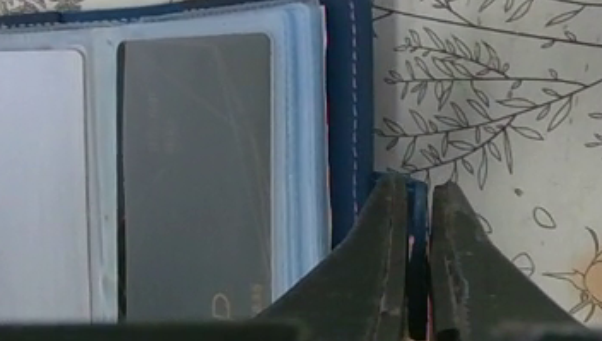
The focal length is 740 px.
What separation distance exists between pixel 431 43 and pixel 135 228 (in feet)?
0.285

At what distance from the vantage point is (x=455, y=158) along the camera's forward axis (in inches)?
6.83

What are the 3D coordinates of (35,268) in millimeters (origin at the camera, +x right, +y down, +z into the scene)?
(-71, 26, 219)

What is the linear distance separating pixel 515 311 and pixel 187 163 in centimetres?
11.3

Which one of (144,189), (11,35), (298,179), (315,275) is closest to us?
(315,275)

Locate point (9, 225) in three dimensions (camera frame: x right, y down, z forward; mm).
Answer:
(-79, 14, 222)

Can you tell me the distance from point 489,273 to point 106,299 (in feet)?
0.439

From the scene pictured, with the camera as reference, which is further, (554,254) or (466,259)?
(554,254)

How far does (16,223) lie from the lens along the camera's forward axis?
220 millimetres

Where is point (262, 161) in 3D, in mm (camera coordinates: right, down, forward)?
(-8, -2, 168)

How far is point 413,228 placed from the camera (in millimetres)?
116

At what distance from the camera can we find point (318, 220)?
0.534 ft

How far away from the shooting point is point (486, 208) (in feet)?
0.563

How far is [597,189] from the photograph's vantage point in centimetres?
16.0

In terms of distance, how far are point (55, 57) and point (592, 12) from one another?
0.458 ft

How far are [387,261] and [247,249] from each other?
0.250 ft

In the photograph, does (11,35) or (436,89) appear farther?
(11,35)

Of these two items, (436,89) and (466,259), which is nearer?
(466,259)

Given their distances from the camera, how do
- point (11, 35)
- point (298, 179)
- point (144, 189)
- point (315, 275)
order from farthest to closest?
1. point (11, 35)
2. point (144, 189)
3. point (298, 179)
4. point (315, 275)

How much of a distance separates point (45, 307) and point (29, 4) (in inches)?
3.38

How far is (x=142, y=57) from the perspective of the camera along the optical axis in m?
0.190

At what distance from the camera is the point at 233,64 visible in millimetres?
172

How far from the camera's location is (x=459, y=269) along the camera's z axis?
0.096 metres
